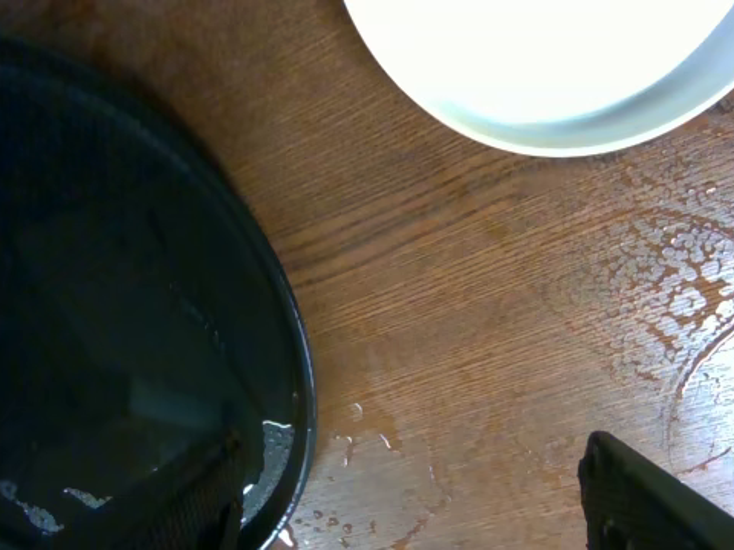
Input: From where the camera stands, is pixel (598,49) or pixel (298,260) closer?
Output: Pixel (598,49).
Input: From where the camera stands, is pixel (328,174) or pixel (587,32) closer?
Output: Pixel (587,32).
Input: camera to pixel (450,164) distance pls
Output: 23.5 cm.
